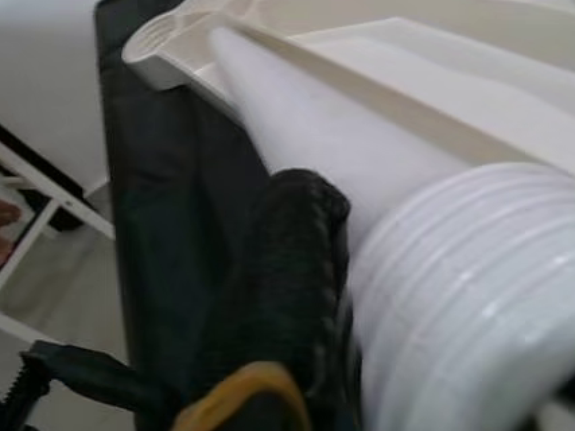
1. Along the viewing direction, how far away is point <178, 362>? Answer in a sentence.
Its depth is about 25.0 cm.
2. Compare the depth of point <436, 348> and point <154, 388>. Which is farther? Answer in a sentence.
Point <154, 388> lies farther out.
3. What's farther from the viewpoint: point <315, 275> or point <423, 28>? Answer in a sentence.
Point <423, 28> is deeper.
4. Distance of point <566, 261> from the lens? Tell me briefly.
Close to 7.8 cm.
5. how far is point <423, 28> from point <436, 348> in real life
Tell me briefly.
Estimated: 23.6 cm.
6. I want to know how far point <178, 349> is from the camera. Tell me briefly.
About 25.5 cm from the camera.
